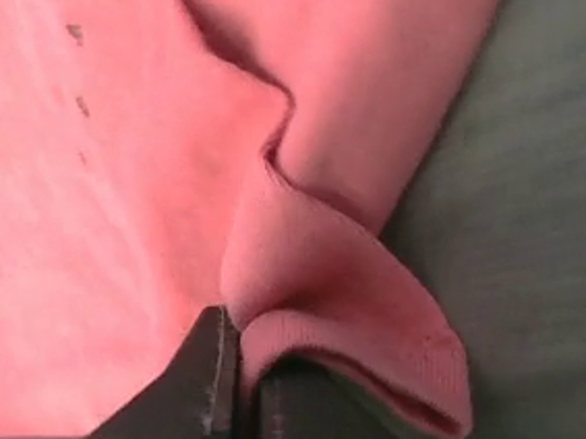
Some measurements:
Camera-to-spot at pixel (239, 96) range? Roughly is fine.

The depth is 14 centimeters.

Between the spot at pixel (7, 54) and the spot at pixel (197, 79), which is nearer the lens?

The spot at pixel (197, 79) is the nearer one.

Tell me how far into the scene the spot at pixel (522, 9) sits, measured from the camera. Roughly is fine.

Maybe 11 centimeters.

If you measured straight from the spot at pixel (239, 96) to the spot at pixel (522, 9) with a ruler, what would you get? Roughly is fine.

It's about 5 centimeters.

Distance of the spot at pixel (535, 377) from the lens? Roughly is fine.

Maybe 12 centimeters.

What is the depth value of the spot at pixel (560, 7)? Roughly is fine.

Depth: 10 centimeters.

